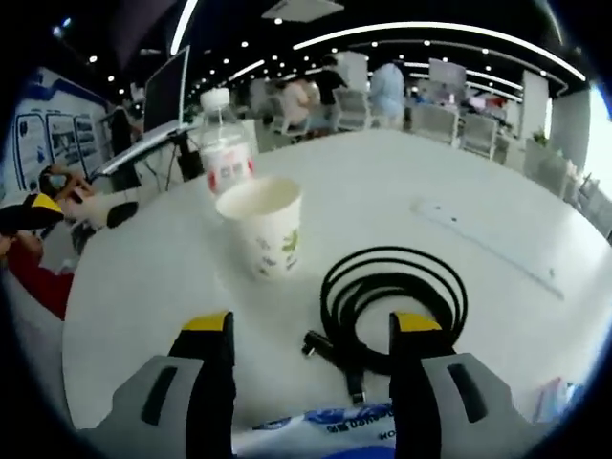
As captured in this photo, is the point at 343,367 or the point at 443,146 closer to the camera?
the point at 343,367

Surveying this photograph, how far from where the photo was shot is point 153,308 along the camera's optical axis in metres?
0.15

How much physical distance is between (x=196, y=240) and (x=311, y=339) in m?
0.20

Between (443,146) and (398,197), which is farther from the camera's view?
(443,146)

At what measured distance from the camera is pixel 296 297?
0.551ft

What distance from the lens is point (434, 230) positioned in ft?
0.74

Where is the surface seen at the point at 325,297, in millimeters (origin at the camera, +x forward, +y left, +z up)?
(145, -12, -54)

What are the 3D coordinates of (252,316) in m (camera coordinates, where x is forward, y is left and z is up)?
(0.154, 0.048, -0.076)

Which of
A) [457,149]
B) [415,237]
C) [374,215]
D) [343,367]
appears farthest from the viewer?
[457,149]

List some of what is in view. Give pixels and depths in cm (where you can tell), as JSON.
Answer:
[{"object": "coiled black cable", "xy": [394, 299]}, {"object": "water bottle", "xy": [223, 153]}, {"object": "white counter", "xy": [153, 277], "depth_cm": 18.8}, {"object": "paper cup", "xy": [261, 223], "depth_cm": 13.7}]

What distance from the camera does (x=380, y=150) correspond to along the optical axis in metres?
0.52

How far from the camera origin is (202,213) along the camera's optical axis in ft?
0.99

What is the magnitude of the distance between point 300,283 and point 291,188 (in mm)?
85

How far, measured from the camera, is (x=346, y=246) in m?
0.22

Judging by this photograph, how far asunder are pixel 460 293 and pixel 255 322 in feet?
0.62

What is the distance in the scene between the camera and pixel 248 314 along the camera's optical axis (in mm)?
156

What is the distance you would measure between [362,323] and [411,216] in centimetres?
17.2

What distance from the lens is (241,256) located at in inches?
8.45
